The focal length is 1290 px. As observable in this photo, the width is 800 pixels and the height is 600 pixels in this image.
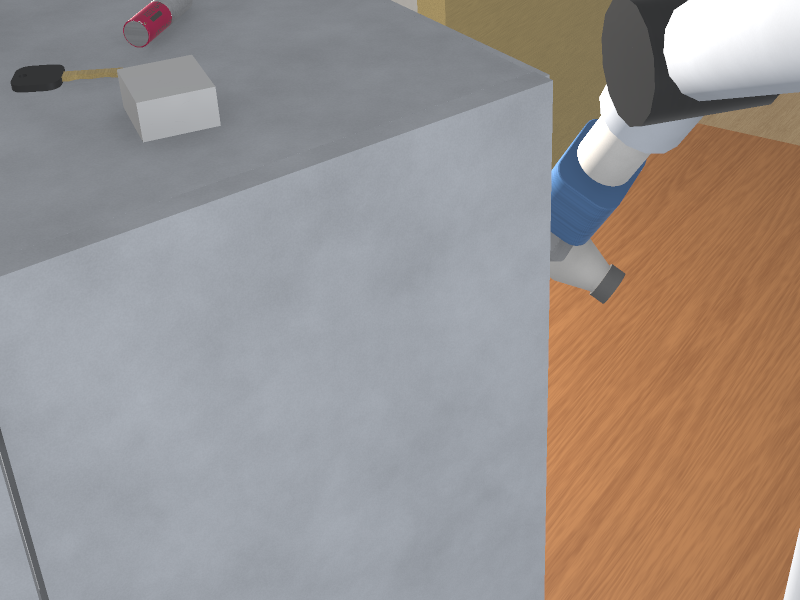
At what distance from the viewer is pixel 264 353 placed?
1.774 ft

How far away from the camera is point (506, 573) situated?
714 millimetres

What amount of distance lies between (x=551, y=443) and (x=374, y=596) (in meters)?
0.734

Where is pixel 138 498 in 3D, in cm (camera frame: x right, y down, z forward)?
(-10.9, 8.2, 53.5)

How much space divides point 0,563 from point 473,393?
23.7cm

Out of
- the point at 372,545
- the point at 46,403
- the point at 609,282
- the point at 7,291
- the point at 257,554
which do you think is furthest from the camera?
the point at 609,282

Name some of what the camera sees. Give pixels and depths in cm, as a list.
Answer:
- key (52, 77): 59.2 cm

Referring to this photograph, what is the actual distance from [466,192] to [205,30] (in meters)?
0.169

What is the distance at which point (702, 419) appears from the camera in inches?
54.69

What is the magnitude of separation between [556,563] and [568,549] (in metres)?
0.022

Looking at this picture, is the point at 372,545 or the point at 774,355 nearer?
the point at 372,545

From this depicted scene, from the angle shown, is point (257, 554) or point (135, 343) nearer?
point (135, 343)

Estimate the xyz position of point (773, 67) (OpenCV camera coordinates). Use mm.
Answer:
(181, -113, 624)

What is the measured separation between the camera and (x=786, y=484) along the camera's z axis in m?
1.297

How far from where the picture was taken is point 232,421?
547 mm

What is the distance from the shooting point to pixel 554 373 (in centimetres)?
147.1

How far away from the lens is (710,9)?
0.706m

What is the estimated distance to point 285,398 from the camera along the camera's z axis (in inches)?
22.01
